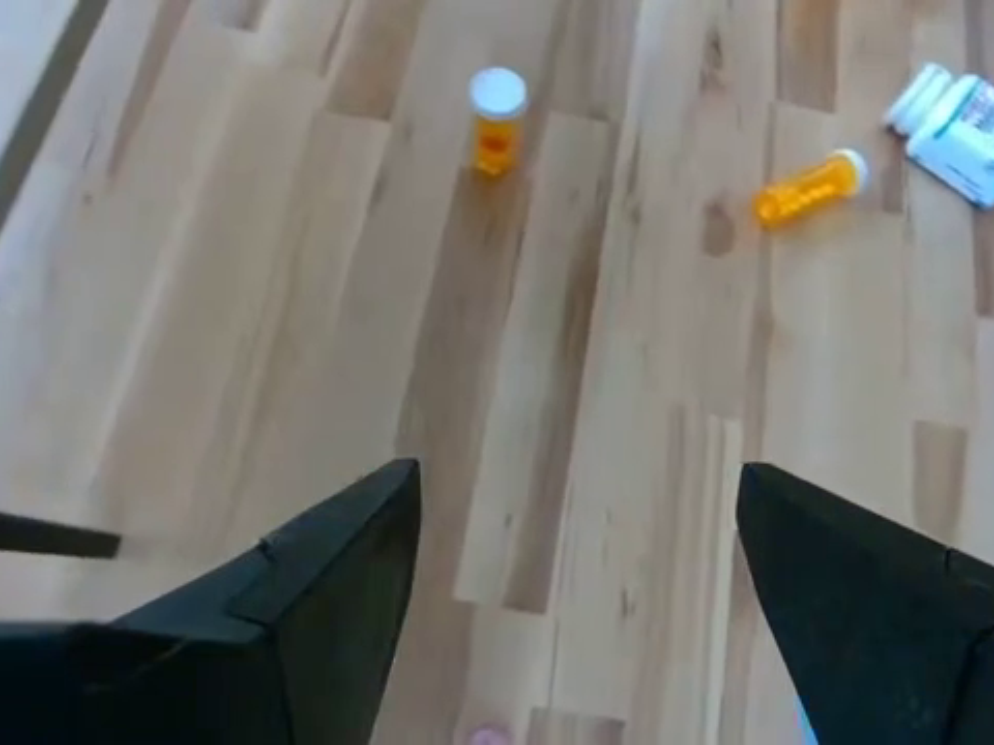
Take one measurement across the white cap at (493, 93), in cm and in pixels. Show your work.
Actual size ~ 2.7 cm
Edges: (471, 93), (527, 93)
Apparent size = 527 - 471 = 56 px
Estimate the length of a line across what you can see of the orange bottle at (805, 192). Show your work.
Actual size ~ 6.7 cm
Edges: (759, 216), (864, 163)
Apparent size = sqrt((864 - 759)**2 + (216 - 163)**2) = 118 px
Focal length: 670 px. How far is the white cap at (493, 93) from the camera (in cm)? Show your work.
Distance from the camera = focal length * actual size / apparent size = 670 * 2.7 / 56 = 32.3 cm
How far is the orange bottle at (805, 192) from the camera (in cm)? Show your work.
Distance from the camera = focal length * actual size / apparent size = 670 * 6.7 / 118 = 38.0 cm
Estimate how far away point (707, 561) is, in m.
0.332
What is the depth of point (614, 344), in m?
0.360
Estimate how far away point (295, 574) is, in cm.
6.7
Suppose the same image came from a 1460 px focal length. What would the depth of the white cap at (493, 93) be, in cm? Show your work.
Distance from the camera = focal length * actual size / apparent size = 1460 * 2.7 / 56 = 70.4 cm
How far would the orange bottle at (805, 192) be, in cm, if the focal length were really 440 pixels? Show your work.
Distance from the camera = focal length * actual size / apparent size = 440 * 6.7 / 118 = 25.0 cm
